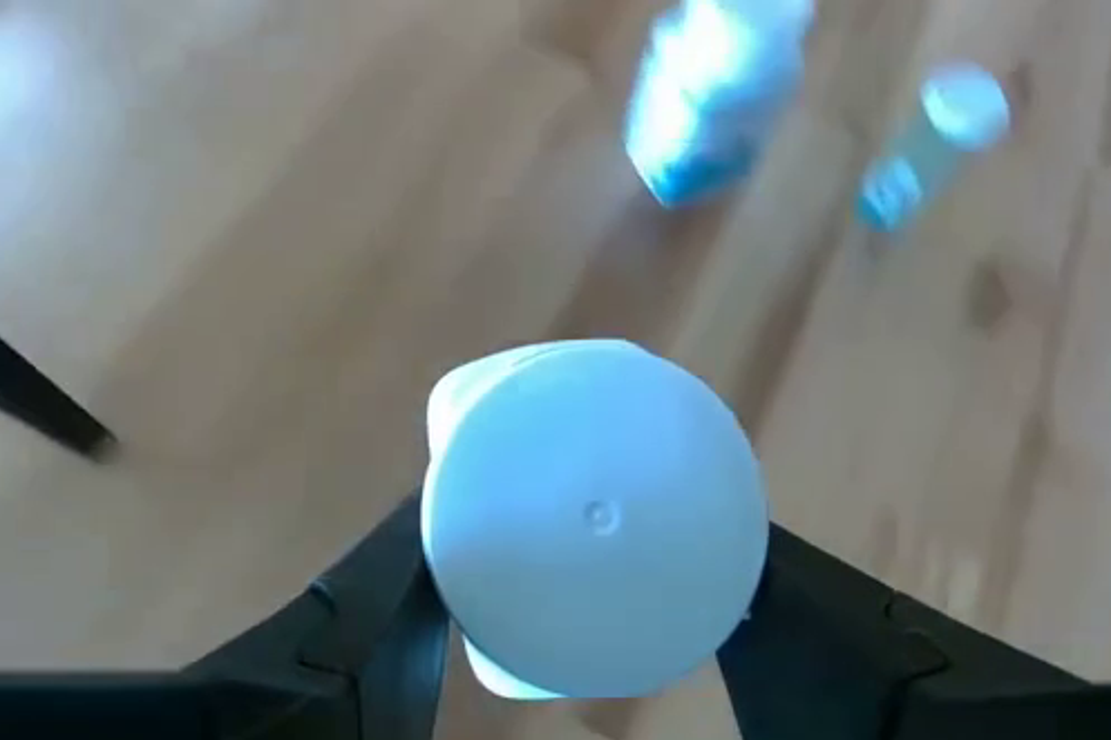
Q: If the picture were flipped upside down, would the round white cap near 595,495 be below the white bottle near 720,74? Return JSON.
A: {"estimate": "no"}
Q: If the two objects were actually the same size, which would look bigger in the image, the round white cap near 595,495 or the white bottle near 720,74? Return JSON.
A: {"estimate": "the round white cap"}
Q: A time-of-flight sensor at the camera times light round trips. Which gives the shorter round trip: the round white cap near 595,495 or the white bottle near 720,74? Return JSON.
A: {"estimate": "the round white cap"}
